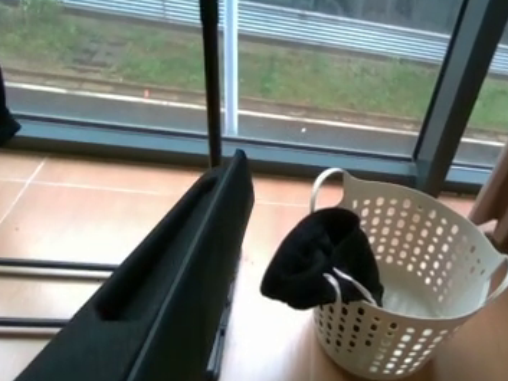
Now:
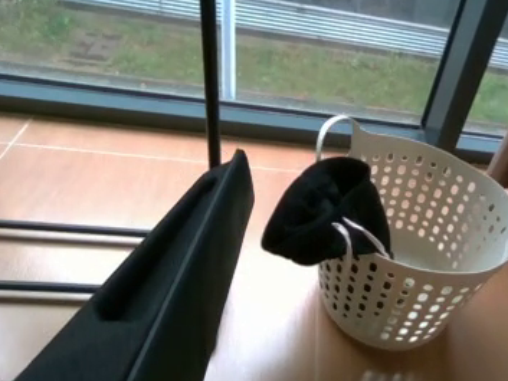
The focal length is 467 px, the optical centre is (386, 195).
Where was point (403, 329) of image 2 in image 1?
[390, 364]
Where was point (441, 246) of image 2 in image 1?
[427, 280]
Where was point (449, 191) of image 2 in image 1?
[435, 232]
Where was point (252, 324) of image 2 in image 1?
[252, 356]
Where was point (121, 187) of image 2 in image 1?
[128, 219]
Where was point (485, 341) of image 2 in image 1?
[464, 372]
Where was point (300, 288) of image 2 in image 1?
[295, 320]
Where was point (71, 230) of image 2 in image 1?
[83, 265]
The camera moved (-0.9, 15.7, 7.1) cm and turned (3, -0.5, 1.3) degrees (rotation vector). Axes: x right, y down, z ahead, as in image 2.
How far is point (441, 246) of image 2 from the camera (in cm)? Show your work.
Same point in image 1: (427, 280)
Lens distortion: small
Corrected for the turn = (427, 280) rotated by (-3, 0.5, -1.3) degrees = (434, 305)
Disparity in y = 305 - 246 = 59 px
Pixels from centre = 305 - 195 = 110 px
Depth = (focal length · move down - pixels from centre · move ahead) / disparity = (467 · 15.7 - 110 · 7.1) / 59 = (7331.9 - 781) / 59 = 6550.9 / 59 = 111.0 cm
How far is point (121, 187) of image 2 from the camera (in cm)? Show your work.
Same point in image 1: (128, 219)
Lens distortion: small
Corrected for the turn = (128, 219) rotated by (-3, 0.5, -1.3) degrees = (133, 249)
Disparity in y = 249 - 187 = 62 px
Pixels from centre = 249 - 195 = 54 px
Depth = (focal length · move down - pixels from centre · move ahead) / disparity = (467 · 15.7 - 54 · 7.1) / 62 = (7331.9 - 383.4) / 62 = 6948.5 / 62 = 112.1 cm
